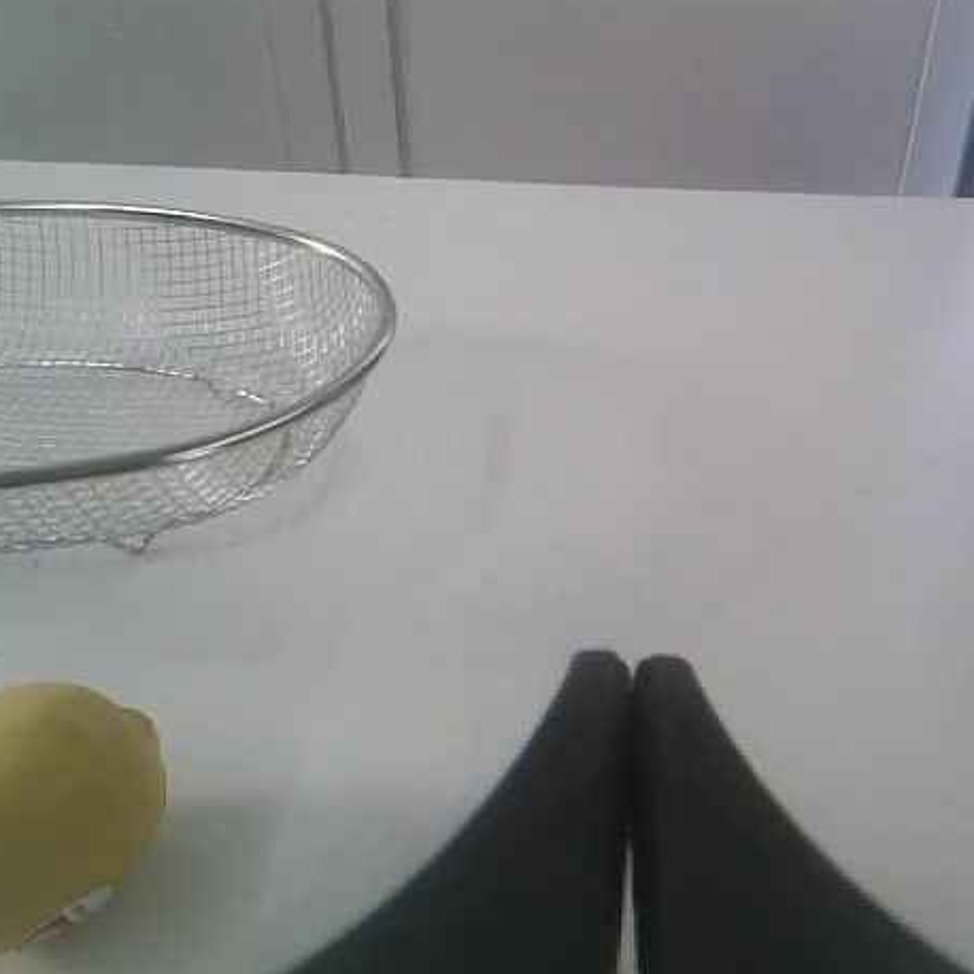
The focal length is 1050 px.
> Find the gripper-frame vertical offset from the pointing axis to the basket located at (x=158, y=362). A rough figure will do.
Go 6 cm down.
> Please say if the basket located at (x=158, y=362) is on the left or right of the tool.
Left, that's it.
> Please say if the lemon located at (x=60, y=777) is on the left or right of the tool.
Left, that's it.
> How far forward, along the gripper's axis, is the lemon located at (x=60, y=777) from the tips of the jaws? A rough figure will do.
It's 10 cm.
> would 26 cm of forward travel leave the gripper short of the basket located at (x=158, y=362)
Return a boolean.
true
